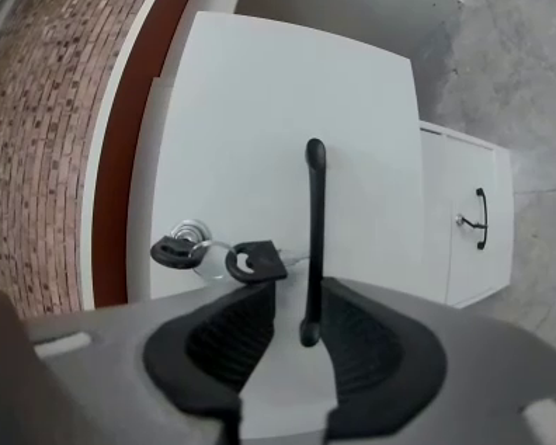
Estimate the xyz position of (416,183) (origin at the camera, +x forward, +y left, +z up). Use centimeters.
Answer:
(12.5, -9.4, 2.3)

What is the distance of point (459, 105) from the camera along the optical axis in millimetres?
477

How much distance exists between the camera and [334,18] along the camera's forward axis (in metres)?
0.53

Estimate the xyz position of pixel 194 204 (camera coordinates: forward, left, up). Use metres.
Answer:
(0.120, 0.049, 0.009)

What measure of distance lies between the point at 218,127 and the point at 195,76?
0.04 metres

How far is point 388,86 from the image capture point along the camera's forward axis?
0.381 ft

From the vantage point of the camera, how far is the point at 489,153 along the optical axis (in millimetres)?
321

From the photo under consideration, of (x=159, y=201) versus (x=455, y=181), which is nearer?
(x=159, y=201)

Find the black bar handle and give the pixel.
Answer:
(315, 223)

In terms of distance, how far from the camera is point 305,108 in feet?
0.37

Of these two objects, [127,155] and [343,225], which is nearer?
[343,225]

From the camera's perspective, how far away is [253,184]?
0.12m

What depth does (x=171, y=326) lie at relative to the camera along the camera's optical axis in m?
0.07

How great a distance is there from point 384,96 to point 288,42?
75 millimetres

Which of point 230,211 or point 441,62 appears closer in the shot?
point 230,211

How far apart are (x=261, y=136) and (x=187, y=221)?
0.07 meters

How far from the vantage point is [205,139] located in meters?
0.12

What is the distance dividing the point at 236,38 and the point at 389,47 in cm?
94.5
